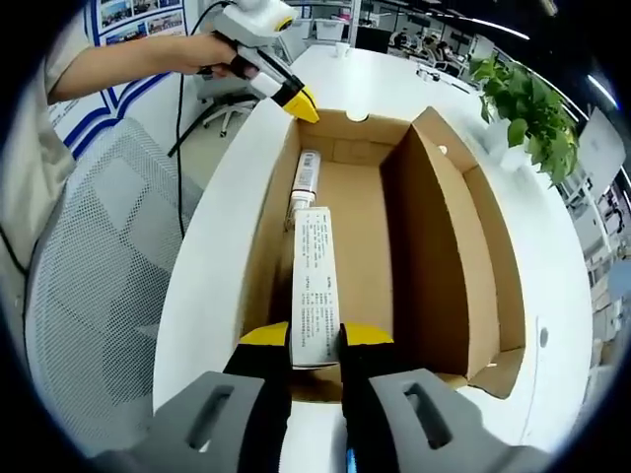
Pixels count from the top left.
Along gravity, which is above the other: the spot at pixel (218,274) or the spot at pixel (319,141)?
the spot at pixel (319,141)

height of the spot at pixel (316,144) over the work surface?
1.5 in

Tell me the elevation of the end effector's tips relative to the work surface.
2.9 in

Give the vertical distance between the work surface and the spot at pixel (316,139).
1.8 in

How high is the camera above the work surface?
8.3 in

